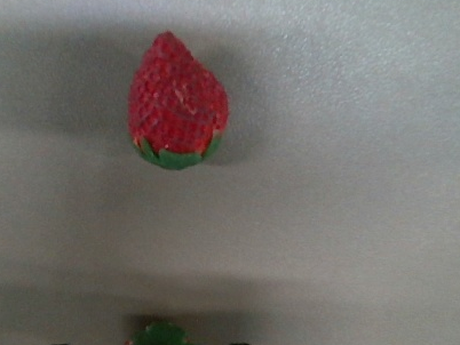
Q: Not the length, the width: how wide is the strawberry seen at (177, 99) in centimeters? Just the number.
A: 3.3
